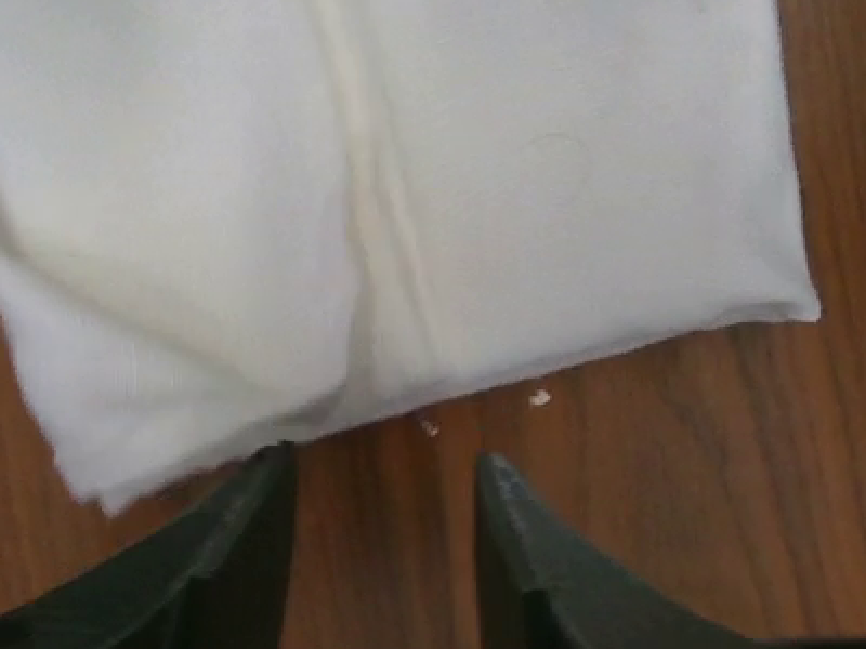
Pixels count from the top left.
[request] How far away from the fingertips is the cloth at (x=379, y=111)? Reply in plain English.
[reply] Distance from the claw tips to the cloth is estimated at 0.079 m.
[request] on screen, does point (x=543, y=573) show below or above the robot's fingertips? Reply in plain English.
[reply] In the image, point (x=543, y=573) is below the robot's fingertips.
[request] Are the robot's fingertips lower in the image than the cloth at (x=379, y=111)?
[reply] Yes.
